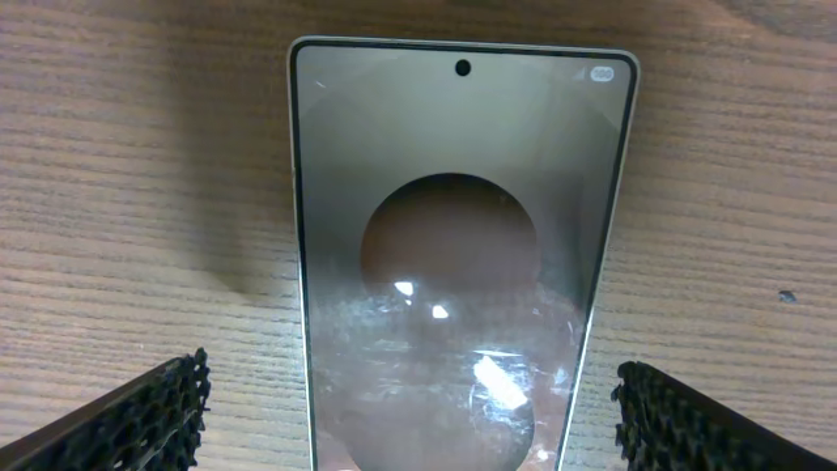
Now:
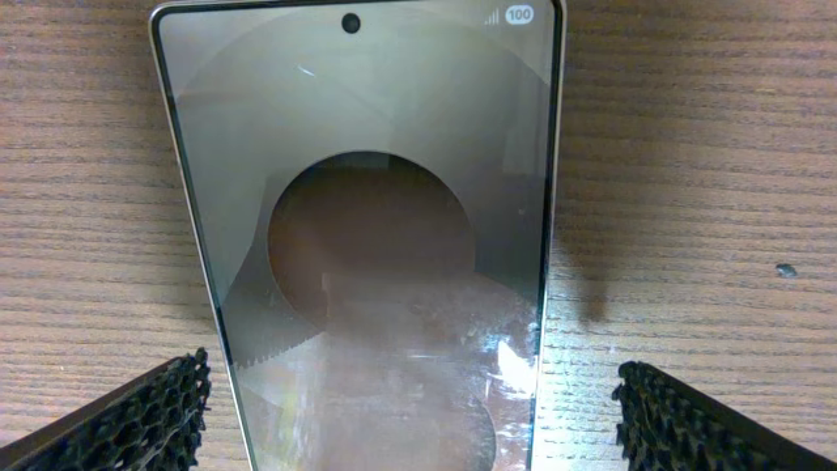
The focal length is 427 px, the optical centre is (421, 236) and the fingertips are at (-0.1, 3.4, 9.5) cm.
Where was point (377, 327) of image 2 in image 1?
[444, 324]
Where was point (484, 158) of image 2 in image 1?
[560, 190]
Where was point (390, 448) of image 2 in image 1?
[439, 433]
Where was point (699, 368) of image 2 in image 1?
[707, 375]
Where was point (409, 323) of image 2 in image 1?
[473, 322]
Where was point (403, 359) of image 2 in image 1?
[463, 353]
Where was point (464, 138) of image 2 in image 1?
[545, 170]
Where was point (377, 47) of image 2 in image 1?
[482, 89]
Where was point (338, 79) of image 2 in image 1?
[445, 112]
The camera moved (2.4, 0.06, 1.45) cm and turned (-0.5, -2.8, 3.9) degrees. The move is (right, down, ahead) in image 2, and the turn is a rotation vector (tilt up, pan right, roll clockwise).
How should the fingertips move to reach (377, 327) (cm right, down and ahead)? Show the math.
Match in image 1: (444, 324)
Lens distortion: small
Without the rotation = (444, 324) rotated by (0.5, 2.8, -3.9) degrees = (471, 318)
Shift in x = 471 - 377 = 94 px
Pixels from centre = 471 - 421 = 50 px
Depth = (focal length × move right - pixels from centre × move ahead) / shift = (427 × 2.4 - 50 × 1.45) / 94 = (1024.8 - 72.5) / 94 = 952.3 / 94 = 10.1 cm
Right of the camera = (x - centre x) × depth / focal length = (377 - 421) × 10.1 / 427 = -1.0 cm
Down from the camera = (y - centre y) × depth / focal length = (327 - 236) × 10.1 / 427 = 2.2 cm
From the fingertips = (right, down, depth) - fingertips = (-1.0, 2.2, 10.1) - (-0.1, 3.4, 9.5) = (-0.9, -1.2, 0.6) cm
Would the fingertips close on that exact spot? maybe
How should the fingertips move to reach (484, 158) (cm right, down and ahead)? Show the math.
Match in image 1: (560, 190)
Lens distortion: small
Without the rotation = (560, 190) rotated by (0.5, 2.8, -3.9) degrees = (580, 175)
Shift in x = 580 - 484 = 96 px
Pixels from centre = 580 - 421 = 159 px
Depth = (focal length × move right - pixels from centre × move ahead) / shift = (427 × 2.4 - 159 × 1.45) / 96 = (1024.8 - 230.55) / 96 = 794.25 / 96 = 8.3 cm
Right of the camera = (x - centre x) × depth / focal length = (484 - 421) × 8.3 / 427 = 1.2 cm
Down from the camera = (y - centre y) × depth / focal length = (158 - 236) × 8.3 / 427 = -1.5 cm
From the fingertips = (right, down, depth) - fingertips = (1.2, -1.5, 8.3) - (-0.1, 3.4, 9.5) = (1.3, -4.9, -1.2) cm
Would the fingertips close on that exact spot? no
